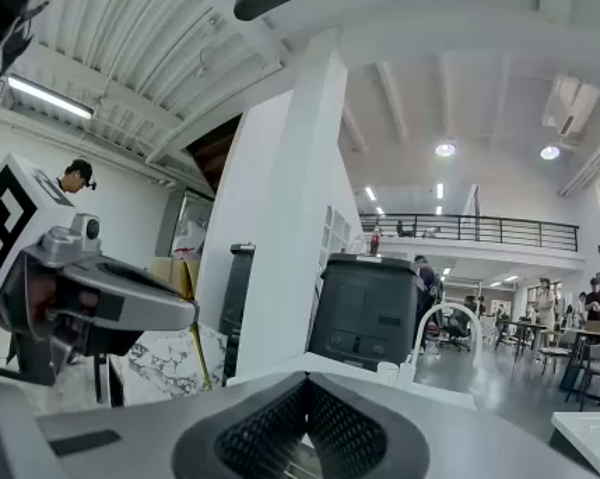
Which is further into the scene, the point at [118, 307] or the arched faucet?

The arched faucet.

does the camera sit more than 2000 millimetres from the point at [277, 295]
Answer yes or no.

No.

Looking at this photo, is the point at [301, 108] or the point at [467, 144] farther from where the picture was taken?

The point at [467, 144].

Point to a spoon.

Not in the image.

